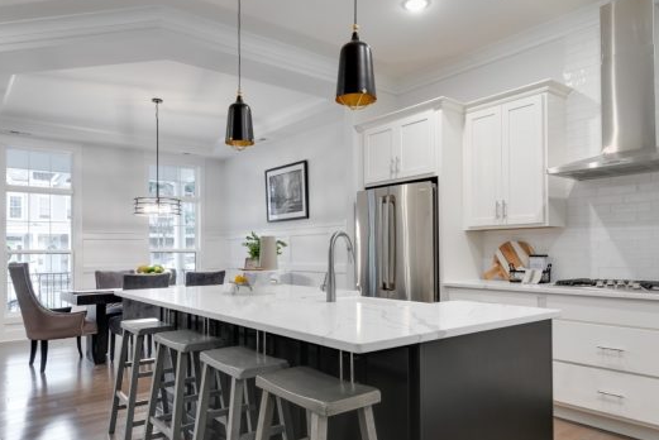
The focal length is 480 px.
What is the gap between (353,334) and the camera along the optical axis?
1.52 meters

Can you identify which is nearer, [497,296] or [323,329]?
[323,329]

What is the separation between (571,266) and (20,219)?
6602 millimetres

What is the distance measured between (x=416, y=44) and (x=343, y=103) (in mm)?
2034

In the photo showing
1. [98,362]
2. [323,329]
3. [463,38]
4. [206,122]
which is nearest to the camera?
[323,329]

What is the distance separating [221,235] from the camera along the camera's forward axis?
8.37 meters

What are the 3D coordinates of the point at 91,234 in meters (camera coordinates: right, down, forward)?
(-3.40, 0.21, 6.94)

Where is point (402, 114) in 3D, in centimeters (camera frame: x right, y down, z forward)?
(64, -92, 420)

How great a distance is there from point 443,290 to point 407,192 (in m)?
0.84

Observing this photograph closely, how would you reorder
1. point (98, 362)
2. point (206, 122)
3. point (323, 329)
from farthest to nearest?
point (206, 122)
point (98, 362)
point (323, 329)

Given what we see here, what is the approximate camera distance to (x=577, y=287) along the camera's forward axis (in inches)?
121

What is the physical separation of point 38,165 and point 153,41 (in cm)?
429

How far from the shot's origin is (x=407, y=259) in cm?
399

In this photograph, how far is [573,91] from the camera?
141 inches

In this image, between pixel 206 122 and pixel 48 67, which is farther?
pixel 206 122

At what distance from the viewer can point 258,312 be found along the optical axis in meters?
2.07

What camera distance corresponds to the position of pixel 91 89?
5.10 m

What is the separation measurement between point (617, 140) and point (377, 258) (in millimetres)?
2002

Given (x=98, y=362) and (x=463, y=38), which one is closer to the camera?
(x=463, y=38)

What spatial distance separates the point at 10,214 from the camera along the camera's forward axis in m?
6.40

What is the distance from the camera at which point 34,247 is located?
21.5 feet

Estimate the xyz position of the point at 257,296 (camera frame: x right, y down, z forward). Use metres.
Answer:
(-0.41, 0.44, 2.79)

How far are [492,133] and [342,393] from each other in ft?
9.29
